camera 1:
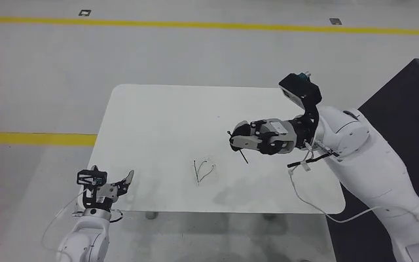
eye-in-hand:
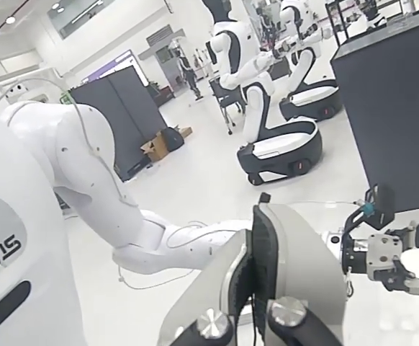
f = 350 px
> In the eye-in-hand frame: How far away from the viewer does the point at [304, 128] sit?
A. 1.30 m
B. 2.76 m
B. 2.76 m
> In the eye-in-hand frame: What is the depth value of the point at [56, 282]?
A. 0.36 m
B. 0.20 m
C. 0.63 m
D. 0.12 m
A. 0.36 m
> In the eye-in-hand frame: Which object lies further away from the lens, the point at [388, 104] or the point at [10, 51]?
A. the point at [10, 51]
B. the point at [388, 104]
A. the point at [10, 51]
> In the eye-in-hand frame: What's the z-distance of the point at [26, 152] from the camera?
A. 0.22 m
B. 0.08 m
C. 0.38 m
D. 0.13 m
C. 0.38 m
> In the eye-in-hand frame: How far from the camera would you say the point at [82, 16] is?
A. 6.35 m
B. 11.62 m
A. 6.35 m
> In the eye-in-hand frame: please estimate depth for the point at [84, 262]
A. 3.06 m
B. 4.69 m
A. 3.06 m
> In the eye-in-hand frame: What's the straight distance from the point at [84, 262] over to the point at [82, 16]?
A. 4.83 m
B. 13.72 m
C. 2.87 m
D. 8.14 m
A. 4.83 m
